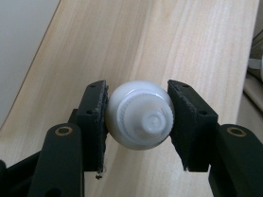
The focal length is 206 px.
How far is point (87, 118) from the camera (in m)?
0.075
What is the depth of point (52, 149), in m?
0.061
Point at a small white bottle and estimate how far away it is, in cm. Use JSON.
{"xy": [139, 121], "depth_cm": 8.0}
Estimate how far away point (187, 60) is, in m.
0.157
